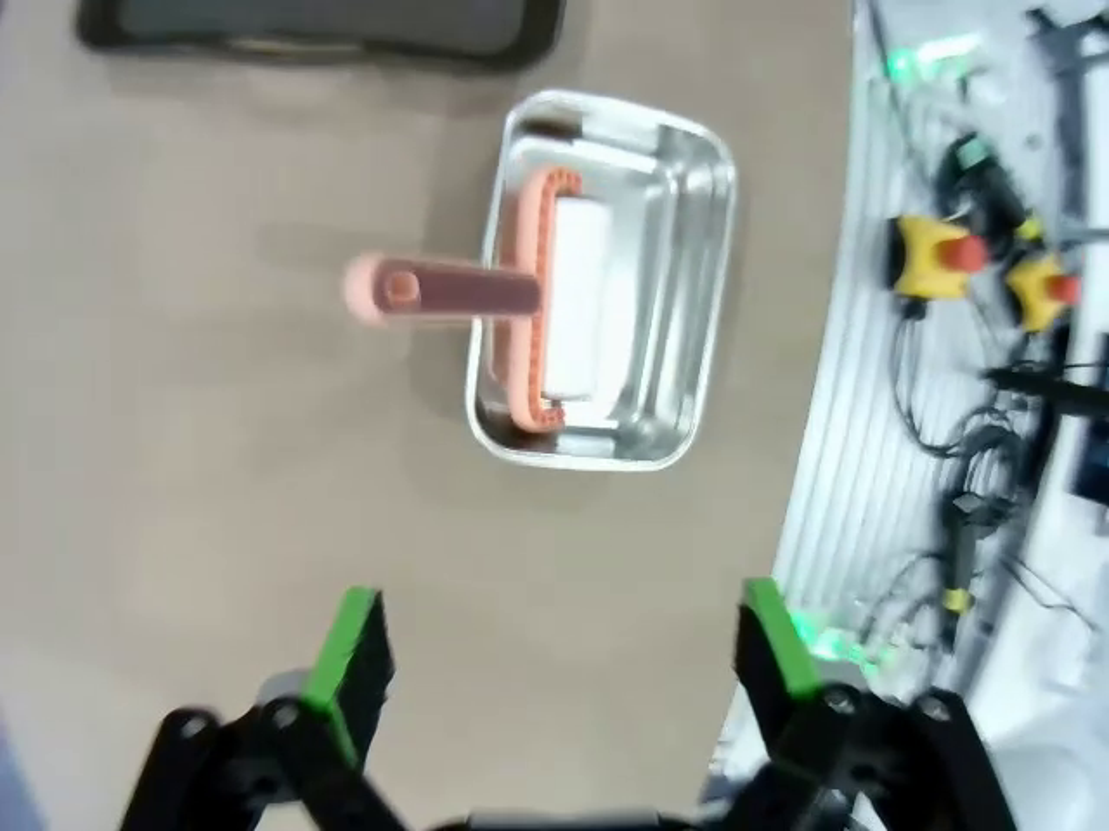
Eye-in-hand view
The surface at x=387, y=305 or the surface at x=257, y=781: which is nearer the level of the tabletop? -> surface at x=387, y=305
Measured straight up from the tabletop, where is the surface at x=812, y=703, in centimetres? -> 28.2
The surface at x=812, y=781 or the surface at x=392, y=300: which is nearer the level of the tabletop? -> surface at x=392, y=300
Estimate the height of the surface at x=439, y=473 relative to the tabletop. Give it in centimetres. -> 0.0
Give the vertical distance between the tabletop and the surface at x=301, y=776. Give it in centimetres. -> 27.7
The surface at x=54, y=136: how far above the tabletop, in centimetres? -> 0.0
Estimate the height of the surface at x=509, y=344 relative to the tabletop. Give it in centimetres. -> 4.8
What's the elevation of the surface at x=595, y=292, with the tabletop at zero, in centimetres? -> 4.4
